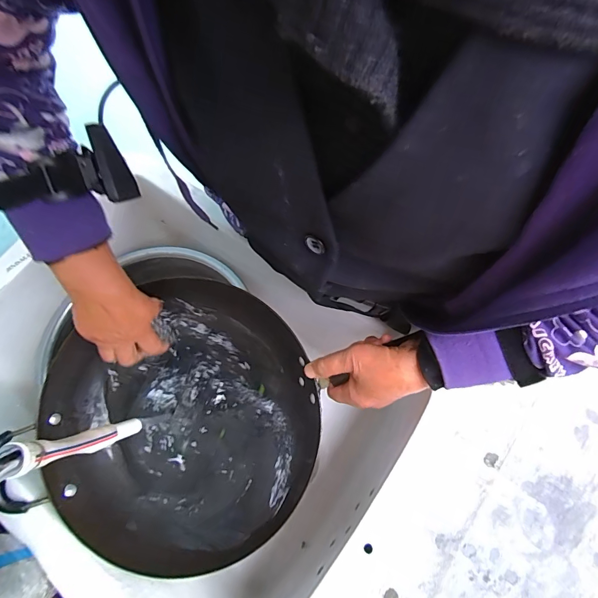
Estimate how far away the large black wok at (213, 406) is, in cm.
45.4
